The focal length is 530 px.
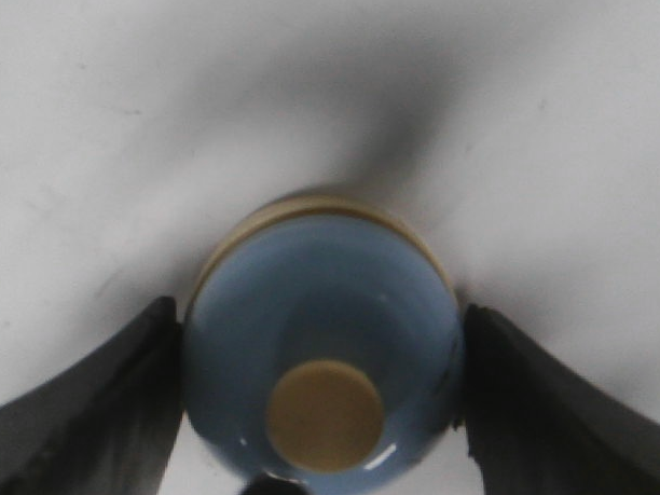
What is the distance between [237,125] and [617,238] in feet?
0.311

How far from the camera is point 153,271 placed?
13.0 cm

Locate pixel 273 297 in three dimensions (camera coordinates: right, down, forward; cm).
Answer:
(-1.0, 0.8, 9.1)

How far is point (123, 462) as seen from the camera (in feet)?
0.283

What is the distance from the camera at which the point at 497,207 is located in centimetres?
12.7

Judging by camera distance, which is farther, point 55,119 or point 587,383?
point 55,119

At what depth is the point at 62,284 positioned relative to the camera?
130 mm

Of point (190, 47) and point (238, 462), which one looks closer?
point (238, 462)

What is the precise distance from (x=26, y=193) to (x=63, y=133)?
0.017 m

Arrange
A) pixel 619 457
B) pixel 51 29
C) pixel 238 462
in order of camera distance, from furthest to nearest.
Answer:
pixel 51 29, pixel 238 462, pixel 619 457

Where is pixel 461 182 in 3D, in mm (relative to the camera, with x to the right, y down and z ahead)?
(31, -15, 125)

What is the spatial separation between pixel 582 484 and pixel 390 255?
45 mm

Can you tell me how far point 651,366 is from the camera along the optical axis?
134mm

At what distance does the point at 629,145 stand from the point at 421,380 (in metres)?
0.078

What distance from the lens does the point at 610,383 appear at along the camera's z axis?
13.5 centimetres

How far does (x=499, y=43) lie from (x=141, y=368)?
0.335 ft

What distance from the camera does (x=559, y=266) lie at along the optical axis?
12.9 centimetres

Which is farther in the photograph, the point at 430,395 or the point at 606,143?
the point at 606,143

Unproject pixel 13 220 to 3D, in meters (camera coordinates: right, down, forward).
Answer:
(-0.075, -0.007, 0.127)

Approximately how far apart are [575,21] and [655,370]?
8.7 centimetres

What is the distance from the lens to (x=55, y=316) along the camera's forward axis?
13.1cm

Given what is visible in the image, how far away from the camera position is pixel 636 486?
6.4 cm

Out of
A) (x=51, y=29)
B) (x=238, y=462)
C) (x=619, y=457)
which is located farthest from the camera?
(x=51, y=29)
